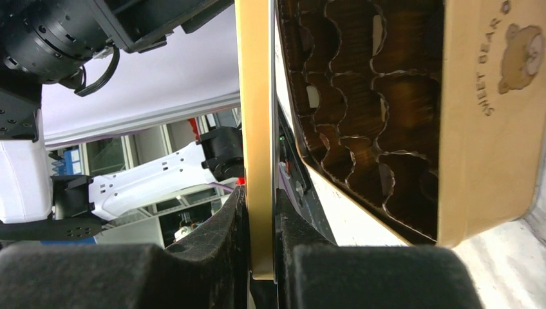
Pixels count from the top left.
**Question:** Which way should the end effector shift to line up with the open tin at (476, 129), left or right?
**Answer:** Confirmed: right.

